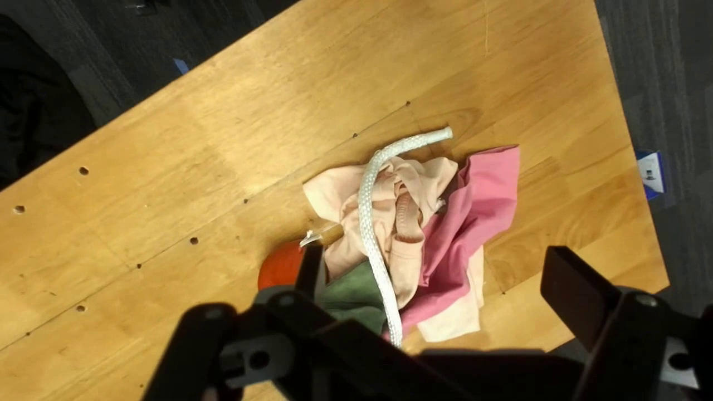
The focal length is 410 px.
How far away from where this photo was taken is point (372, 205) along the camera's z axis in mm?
433

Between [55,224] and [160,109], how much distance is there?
175 millimetres

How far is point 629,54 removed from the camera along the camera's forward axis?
4.620 ft

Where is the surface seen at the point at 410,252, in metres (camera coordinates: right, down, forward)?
(0.053, 0.050, 0.413)

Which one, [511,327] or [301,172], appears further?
[511,327]

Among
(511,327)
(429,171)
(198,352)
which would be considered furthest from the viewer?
(511,327)

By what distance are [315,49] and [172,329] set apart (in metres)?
0.381

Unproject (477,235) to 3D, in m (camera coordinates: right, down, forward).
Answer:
(0.138, 0.038, 0.473)

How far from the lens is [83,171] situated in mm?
427

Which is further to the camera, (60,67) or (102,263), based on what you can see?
(60,67)

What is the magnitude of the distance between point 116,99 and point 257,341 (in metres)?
1.332

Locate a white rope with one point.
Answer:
(366, 211)

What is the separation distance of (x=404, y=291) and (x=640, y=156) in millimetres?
1281

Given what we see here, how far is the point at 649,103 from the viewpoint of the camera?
1.489 metres

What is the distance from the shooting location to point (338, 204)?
0.463 m

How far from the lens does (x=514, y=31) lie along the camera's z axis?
1.445 feet

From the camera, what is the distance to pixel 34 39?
3.652 ft

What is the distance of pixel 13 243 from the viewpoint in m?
0.443
